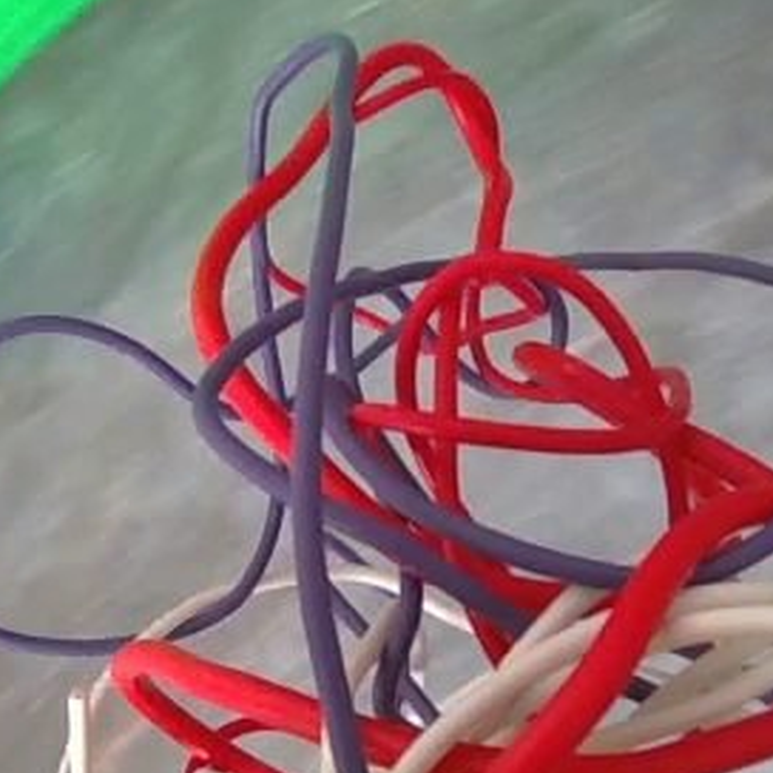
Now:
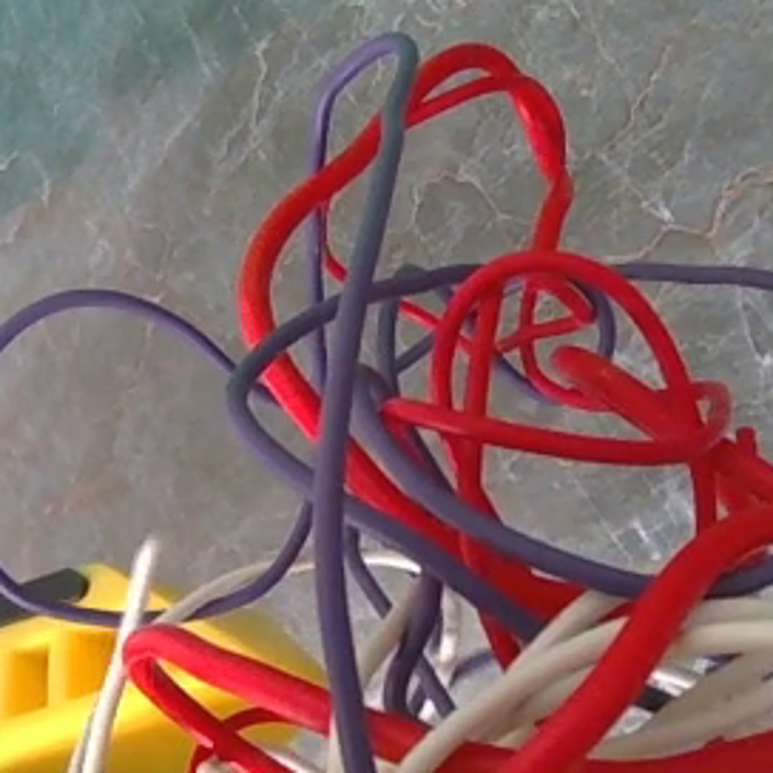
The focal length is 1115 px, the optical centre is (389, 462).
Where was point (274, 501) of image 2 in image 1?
out of view
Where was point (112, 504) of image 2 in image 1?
out of view
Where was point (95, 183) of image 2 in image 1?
out of view
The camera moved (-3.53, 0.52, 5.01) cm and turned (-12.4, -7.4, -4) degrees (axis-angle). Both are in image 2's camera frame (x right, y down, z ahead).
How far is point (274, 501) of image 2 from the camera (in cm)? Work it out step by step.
In image 1: out of view, so can't triangulate
Estimated depth ~ 32.7 cm
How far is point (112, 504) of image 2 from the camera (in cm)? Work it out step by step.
In image 1: out of view, so can't triangulate
Estimated depth ~ 42.1 cm
